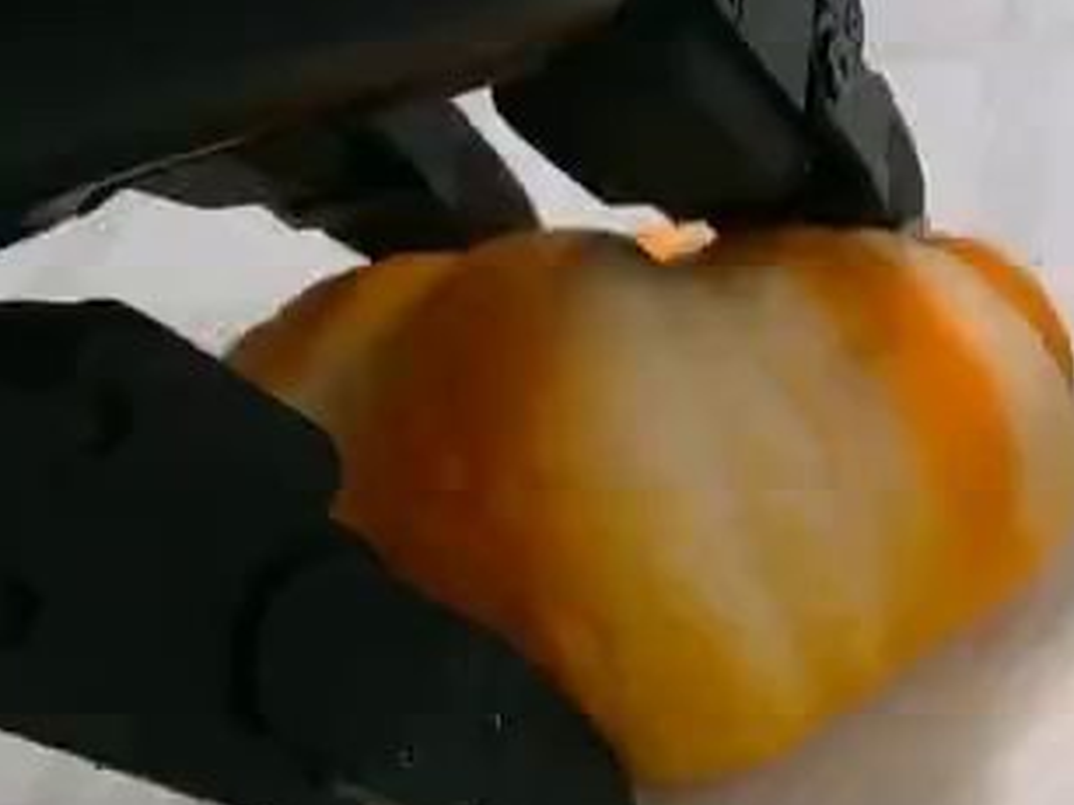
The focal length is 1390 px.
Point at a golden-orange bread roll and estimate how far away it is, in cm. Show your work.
Position in the image: (725, 474)
Opposite edges: (572, 232), (882, 685)
Span in pixels = √((882 − 572)² + (685 − 232)²) = 549 px
True span ≈ 5.6 cm
Distance = focal length × true span / span in pixels = 1390 × 5.6 / 549 = 14.2 cm
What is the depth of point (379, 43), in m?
0.07
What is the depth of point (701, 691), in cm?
13.0
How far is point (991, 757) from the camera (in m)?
0.15
